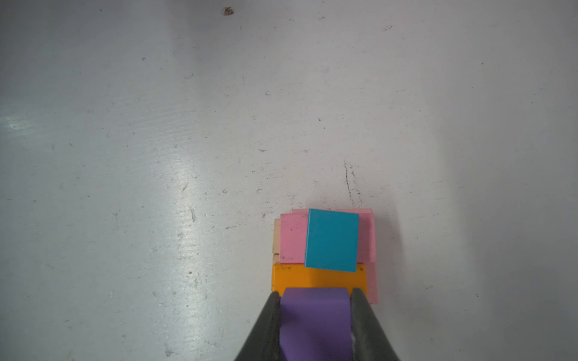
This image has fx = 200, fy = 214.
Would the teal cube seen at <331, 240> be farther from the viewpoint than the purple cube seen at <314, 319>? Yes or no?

Yes.

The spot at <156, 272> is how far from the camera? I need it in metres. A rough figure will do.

Around 0.16 m.

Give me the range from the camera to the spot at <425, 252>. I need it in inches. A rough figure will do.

Around 7 in.

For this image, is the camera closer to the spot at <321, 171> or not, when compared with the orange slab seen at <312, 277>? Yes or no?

No.

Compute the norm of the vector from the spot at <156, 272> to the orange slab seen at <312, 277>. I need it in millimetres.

Around 130 mm.

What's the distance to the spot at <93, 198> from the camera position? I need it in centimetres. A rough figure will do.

Around 17 cm.

